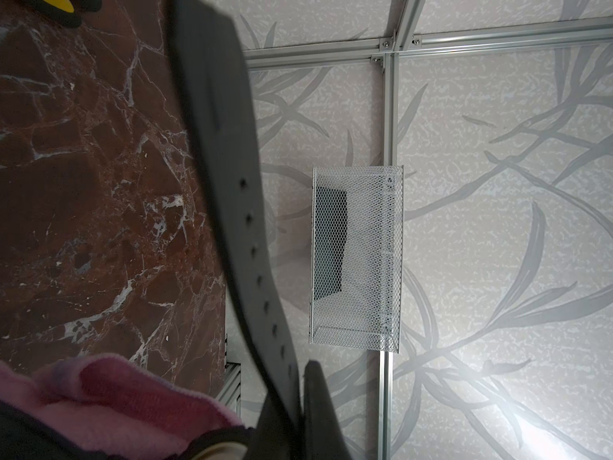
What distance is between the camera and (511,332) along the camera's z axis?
0.589 metres

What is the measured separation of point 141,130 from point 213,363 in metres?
0.436

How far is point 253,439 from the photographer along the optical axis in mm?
62

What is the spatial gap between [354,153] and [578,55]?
495 mm

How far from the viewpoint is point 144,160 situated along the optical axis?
1.095ft

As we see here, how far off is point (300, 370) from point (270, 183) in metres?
0.449

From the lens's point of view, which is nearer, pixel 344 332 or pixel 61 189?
pixel 61 189

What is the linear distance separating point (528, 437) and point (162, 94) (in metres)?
0.956

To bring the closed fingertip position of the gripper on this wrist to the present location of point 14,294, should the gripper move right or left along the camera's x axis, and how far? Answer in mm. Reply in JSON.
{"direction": "left", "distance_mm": 233}

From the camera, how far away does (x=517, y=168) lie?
58.4 cm

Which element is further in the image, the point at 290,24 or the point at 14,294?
the point at 290,24

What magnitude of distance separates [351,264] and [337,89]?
40.1cm

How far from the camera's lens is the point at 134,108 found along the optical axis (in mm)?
315

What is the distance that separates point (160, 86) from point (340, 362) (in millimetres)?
641

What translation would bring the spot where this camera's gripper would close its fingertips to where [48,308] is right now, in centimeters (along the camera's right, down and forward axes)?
(-23.0, 1.6, 13.0)

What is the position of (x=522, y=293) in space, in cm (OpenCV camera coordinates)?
(47.8, 13.2, 58.5)

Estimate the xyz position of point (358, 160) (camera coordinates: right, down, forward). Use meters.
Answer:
(0.125, -0.158, 0.630)

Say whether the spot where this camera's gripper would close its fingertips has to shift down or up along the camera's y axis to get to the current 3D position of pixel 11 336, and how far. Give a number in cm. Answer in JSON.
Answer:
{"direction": "down", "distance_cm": 3.0}

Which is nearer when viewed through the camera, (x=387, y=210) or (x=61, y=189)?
(x=61, y=189)

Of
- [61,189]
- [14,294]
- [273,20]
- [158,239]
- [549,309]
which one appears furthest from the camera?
[549,309]

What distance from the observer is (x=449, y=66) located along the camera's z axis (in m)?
0.598

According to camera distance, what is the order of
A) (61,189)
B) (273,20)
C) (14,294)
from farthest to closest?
(273,20), (61,189), (14,294)

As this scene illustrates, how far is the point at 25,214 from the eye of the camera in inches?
8.12

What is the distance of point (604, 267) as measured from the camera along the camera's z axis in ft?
1.845

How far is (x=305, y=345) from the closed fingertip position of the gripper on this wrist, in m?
0.602

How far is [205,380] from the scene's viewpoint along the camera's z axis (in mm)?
501

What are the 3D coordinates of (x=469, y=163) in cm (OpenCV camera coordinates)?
(37.0, -14.1, 59.8)
